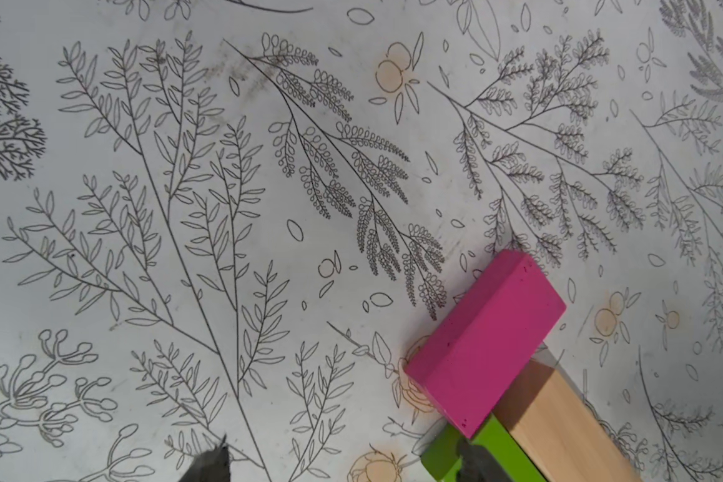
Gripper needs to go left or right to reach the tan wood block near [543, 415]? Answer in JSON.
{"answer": "right"}
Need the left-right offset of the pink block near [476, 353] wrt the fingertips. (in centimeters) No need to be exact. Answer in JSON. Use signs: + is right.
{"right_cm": 5}
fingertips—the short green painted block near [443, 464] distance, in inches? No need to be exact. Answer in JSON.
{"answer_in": 3}
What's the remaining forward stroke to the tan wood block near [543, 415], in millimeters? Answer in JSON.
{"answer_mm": 50}
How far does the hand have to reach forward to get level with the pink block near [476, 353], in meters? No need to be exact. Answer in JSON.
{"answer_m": 0.05}
